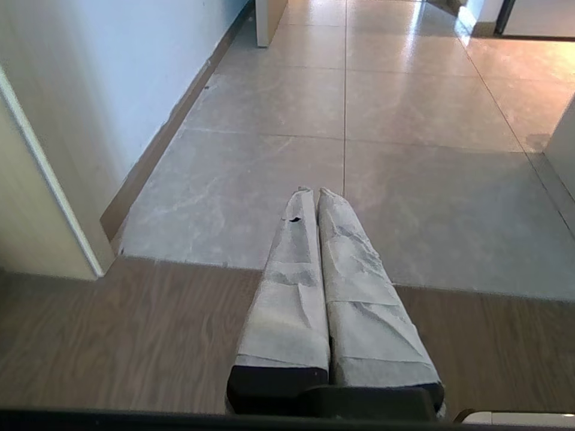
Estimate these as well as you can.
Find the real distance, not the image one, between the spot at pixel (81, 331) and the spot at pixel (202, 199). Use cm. 48.4 centimeters
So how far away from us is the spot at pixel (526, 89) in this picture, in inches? 69.0 inches
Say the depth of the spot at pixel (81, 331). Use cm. 82.6 centimeters
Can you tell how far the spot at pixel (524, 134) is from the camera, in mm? 1461 millimeters
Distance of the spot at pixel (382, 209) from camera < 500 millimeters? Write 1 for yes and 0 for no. 0
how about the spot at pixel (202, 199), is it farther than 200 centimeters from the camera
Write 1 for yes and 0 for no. 0
